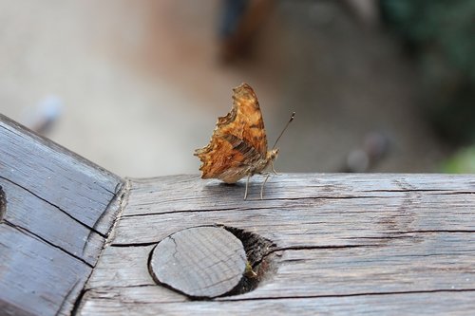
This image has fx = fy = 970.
**Question:** How far from the camera would you say the butterfly is? (Unit: cm) No need to be exact.
**Answer:** around 32 cm

**Question:** How far back from the lens is the round knot in wood at (199, 262)? (Unit: cm) No need to be exact.
**Answer:** around 26 cm

**Question:** How far apart are point (372, 216) and the round knot in wood at (199, 262) in real space, point to point? (Unit: cm) No need to be exact.
**Answer:** around 5 cm

**Question:** Along the viewing direction, how far away is point (30, 196)? (Unit: cm) No need to be exact.
**Answer:** around 27 cm

